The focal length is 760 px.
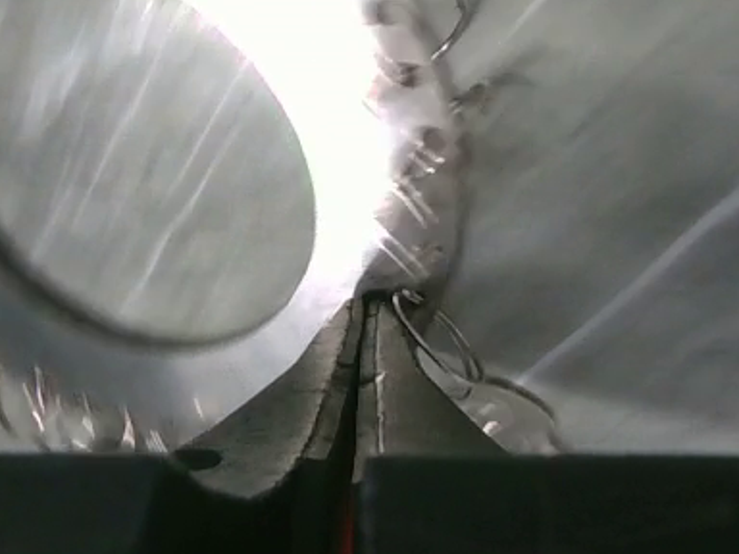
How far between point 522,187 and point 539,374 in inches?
1.63

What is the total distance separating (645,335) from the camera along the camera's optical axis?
0.141m

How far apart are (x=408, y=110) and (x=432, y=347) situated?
0.051 metres

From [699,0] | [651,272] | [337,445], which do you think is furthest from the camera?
[651,272]

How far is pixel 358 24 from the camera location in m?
0.124

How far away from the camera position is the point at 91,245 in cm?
16.8

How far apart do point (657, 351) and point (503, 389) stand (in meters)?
0.032

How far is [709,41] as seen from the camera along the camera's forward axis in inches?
4.34

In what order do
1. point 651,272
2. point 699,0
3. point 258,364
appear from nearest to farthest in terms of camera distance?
point 699,0 < point 651,272 < point 258,364

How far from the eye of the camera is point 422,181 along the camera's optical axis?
0.448 feet

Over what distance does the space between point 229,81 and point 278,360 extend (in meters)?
0.064

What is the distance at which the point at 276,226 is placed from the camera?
5.96 inches

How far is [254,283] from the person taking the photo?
16.1 centimetres

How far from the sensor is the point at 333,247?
0.150m

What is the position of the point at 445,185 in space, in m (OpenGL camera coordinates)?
(0.014, 0.017, -0.136)

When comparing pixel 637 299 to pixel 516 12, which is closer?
pixel 516 12

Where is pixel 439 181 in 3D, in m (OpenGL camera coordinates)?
(0.013, 0.017, -0.136)

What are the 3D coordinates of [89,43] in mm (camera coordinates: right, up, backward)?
(-53, 44, -141)

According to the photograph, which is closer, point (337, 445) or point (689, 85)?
point (337, 445)

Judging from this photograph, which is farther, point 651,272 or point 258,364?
point 258,364

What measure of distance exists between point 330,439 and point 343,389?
1.6 centimetres

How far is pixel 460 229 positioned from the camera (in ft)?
0.459

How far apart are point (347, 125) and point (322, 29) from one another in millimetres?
18
